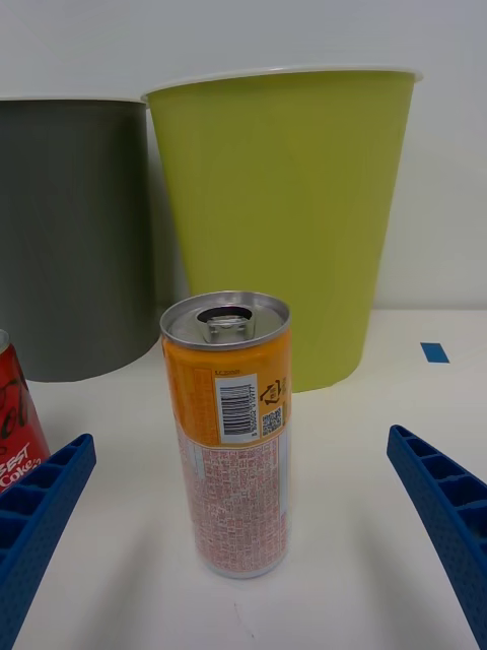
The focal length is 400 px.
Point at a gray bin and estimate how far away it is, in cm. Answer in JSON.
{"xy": [70, 233], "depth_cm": 30.9}
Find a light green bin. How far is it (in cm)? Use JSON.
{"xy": [283, 203], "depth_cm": 25.7}
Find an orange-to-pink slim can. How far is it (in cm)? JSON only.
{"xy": [232, 431], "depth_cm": 15.0}
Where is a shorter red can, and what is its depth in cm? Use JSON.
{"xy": [17, 420], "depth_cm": 21.9}
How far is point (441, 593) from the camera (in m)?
0.185
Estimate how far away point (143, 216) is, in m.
0.365
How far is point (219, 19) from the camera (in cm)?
37.2
